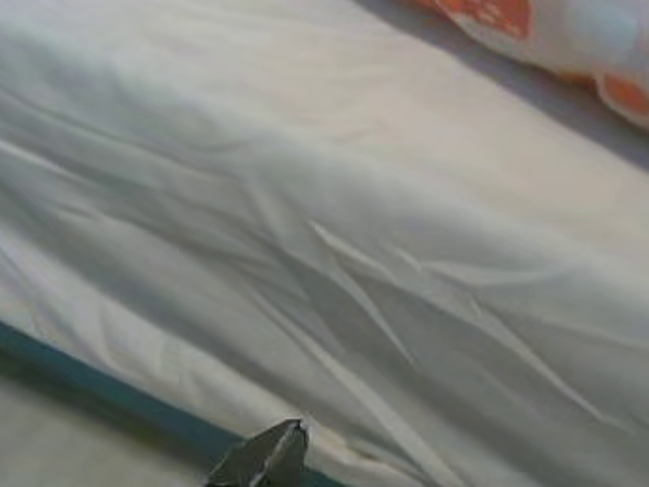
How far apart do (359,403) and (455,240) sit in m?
0.123

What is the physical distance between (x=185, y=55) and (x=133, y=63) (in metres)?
0.025

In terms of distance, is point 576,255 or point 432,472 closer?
point 576,255

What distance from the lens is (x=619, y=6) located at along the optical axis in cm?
27.8

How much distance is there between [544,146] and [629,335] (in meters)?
0.091

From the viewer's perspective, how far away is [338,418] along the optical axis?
0.413 metres

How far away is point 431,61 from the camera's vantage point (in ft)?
1.189

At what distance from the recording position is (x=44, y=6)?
387 mm

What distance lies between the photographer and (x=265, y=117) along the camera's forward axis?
347 millimetres

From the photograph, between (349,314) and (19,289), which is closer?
(349,314)

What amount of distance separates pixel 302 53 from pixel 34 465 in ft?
1.604

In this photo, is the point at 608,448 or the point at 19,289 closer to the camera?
the point at 608,448

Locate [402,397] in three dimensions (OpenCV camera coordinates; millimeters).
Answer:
(40, 79, 384)

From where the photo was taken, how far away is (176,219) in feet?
1.320

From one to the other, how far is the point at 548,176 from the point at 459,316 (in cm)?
7.3

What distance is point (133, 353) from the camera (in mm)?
469

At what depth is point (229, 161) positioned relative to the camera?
14.34 inches

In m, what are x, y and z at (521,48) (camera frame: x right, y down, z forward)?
(0.088, -0.086, 0.339)

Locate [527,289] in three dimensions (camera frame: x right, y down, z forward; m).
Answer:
(0.085, 0.019, 0.311)

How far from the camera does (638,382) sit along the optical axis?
30.1cm

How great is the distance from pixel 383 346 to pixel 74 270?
19.4cm
